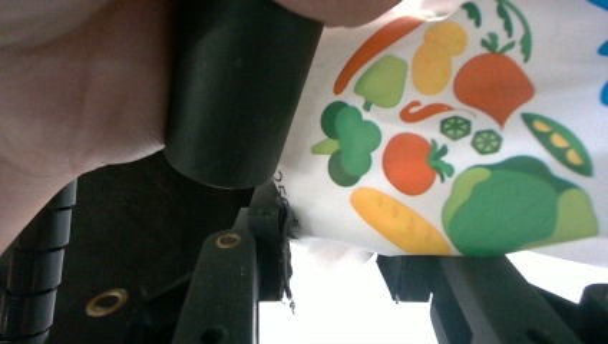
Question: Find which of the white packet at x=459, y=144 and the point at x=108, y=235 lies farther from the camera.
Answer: point at x=108, y=235

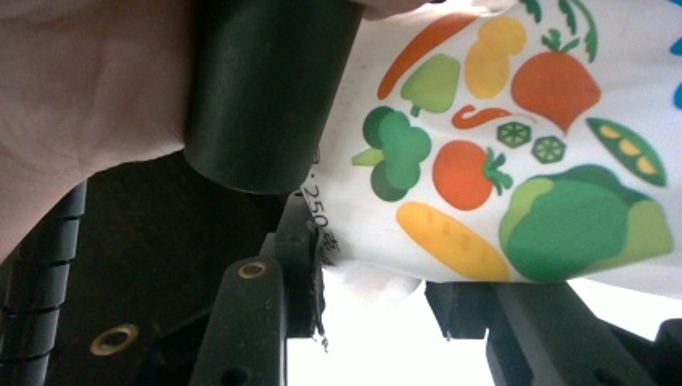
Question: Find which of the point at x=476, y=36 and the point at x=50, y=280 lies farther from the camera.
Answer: point at x=50, y=280

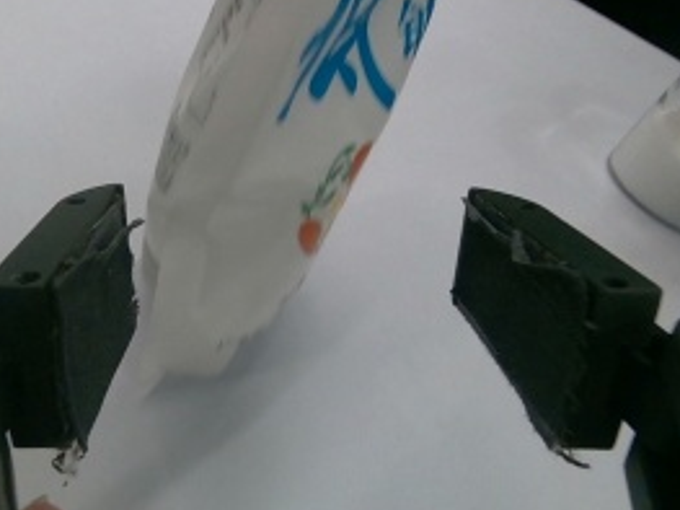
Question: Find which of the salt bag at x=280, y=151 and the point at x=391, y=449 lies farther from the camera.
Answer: point at x=391, y=449

